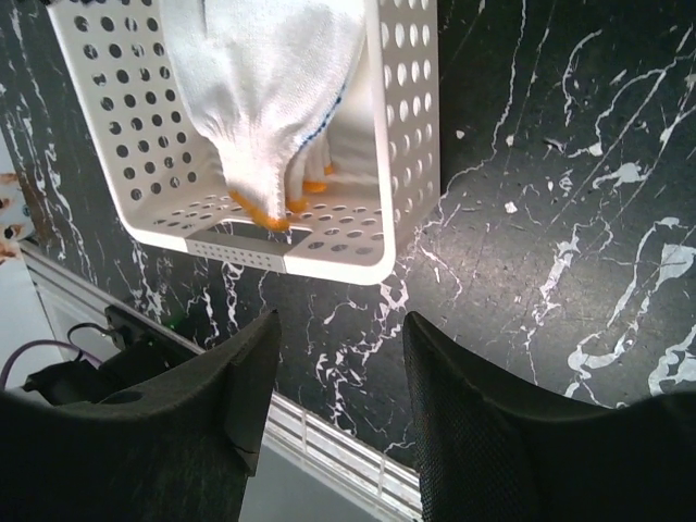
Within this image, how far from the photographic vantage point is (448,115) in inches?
9.06

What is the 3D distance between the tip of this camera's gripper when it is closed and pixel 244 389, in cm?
5.8

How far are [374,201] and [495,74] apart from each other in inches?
3.87

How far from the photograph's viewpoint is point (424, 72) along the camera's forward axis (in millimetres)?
206

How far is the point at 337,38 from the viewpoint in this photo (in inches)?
8.62

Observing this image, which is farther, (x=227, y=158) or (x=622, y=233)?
(x=227, y=158)

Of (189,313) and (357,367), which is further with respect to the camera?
(189,313)

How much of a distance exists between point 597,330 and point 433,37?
0.18 metres

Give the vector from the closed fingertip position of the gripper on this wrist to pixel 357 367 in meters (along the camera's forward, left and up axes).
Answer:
(0.205, -0.010, -0.064)

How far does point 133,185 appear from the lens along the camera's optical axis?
290mm

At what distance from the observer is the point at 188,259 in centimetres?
41.8

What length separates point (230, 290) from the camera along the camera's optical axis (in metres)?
0.40

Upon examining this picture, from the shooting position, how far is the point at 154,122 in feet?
0.98

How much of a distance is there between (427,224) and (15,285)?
27.04 inches

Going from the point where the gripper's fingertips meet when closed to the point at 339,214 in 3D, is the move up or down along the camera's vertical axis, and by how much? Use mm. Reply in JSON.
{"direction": "up", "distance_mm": 50}

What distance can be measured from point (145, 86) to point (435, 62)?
0.20 metres

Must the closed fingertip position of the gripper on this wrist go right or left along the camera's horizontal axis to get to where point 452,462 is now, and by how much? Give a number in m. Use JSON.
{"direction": "right", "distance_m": 0.022}

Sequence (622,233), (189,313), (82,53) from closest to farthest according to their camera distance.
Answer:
(622,233)
(82,53)
(189,313)

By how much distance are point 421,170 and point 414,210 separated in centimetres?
2.1

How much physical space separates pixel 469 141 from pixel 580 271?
92 millimetres

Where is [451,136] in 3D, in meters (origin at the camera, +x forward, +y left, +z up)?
(0.234, -0.057, 0.071)

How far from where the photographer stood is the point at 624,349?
0.762 feet

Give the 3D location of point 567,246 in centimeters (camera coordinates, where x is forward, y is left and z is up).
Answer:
(22.6, -11.6, 1.0)

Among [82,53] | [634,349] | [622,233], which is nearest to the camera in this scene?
[622,233]

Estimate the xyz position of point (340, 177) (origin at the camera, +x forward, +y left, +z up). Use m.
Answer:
(0.280, 0.005, 0.058)

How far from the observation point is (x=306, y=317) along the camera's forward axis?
0.36 metres

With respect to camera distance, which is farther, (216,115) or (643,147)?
(216,115)
